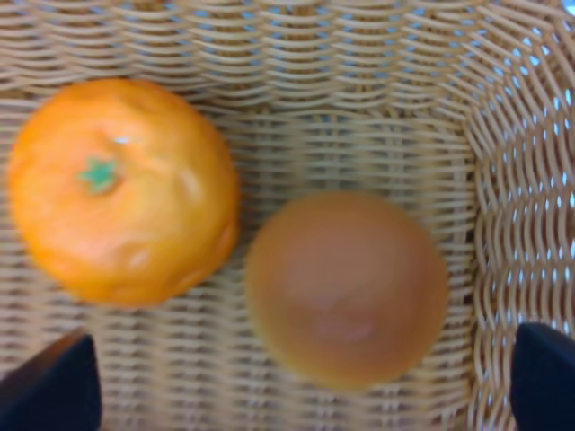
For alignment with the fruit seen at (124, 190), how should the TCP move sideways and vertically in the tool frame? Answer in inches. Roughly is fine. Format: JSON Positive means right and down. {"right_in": -2, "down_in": -1}
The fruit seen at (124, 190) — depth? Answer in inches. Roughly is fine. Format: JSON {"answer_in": 6}
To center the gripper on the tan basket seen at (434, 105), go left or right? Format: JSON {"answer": "right"}
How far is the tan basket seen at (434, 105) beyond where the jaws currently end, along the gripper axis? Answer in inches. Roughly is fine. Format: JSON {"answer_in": 5}
